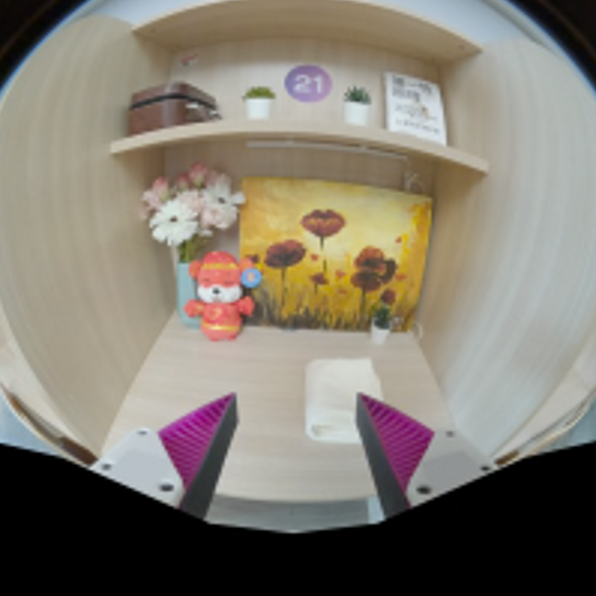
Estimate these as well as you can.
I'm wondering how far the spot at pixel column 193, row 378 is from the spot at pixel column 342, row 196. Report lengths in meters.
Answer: 0.558 meters.
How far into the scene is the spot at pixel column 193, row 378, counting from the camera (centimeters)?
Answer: 55.1 centimeters.
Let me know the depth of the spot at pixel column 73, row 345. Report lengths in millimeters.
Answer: 314 millimeters.
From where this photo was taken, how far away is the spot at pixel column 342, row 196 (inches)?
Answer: 23.4 inches.
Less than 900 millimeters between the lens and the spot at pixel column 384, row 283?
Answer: Yes.
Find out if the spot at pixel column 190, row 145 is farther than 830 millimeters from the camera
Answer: No.
